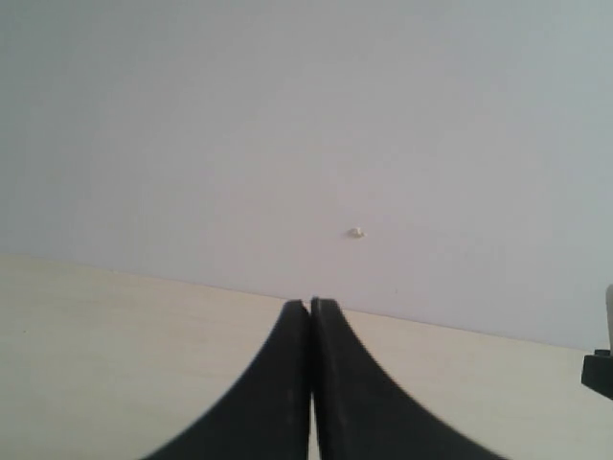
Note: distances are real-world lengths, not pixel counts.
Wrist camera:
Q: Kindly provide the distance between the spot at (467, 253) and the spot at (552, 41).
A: About 34 centimetres apart.
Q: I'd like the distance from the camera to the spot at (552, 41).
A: The depth is 68 centimetres.
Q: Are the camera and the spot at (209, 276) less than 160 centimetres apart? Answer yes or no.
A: yes
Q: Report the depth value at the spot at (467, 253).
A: The spot at (467, 253) sits about 78 centimetres away.
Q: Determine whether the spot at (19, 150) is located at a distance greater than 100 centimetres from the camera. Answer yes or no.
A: no
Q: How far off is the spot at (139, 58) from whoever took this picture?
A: That's 70 centimetres.
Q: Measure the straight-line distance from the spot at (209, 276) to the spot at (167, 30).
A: ~39 centimetres
